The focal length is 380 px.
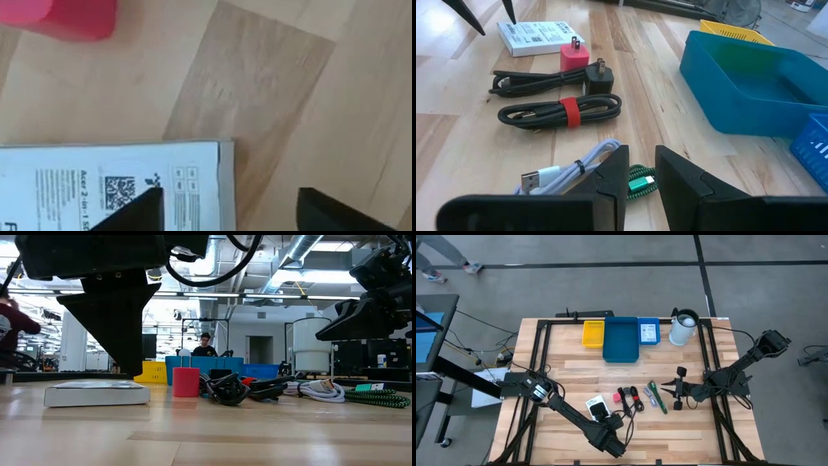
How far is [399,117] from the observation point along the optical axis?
0.394 feet

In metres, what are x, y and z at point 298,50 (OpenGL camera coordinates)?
(0.031, 0.022, -0.131)

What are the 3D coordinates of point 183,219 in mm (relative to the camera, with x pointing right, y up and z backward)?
(-8, -36, -129)

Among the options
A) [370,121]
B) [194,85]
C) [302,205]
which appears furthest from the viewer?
[194,85]

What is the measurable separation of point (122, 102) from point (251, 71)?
53 millimetres

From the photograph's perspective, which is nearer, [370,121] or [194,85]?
[370,121]

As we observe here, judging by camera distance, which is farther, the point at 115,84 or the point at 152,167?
the point at 115,84

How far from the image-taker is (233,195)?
0.448 feet

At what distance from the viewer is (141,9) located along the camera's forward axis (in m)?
0.150

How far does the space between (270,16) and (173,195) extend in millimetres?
70

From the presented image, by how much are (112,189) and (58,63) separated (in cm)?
6.2

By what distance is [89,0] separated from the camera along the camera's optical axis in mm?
142

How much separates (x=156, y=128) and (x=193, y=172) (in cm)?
2.8

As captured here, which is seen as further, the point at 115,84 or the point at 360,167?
the point at 115,84

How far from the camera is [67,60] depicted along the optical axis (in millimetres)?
162

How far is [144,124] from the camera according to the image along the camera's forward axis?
0.490 feet

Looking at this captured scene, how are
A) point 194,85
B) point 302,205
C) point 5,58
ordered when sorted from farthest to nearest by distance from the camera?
point 5,58 > point 194,85 > point 302,205

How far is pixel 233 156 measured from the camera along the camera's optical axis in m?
0.137

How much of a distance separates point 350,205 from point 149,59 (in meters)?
0.090

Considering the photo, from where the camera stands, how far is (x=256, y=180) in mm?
135

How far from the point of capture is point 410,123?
0.390ft

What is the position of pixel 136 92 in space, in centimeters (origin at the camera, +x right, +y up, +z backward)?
(-2.7, 0.9, -15.1)
